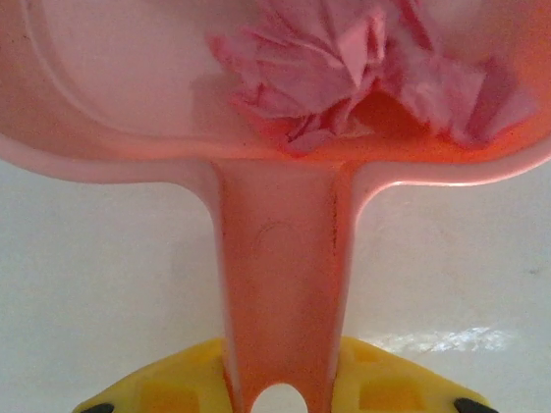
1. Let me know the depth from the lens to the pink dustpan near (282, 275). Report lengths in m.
roughly 0.073 meters
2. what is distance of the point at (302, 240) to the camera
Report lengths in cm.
roughly 7.2 centimeters
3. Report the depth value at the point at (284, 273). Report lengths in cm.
roughly 7.3 centimeters
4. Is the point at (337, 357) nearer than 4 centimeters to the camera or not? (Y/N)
N
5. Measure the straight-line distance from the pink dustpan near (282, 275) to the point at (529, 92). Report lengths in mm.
roughly 69 millimeters
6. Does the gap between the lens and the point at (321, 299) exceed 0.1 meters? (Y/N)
N
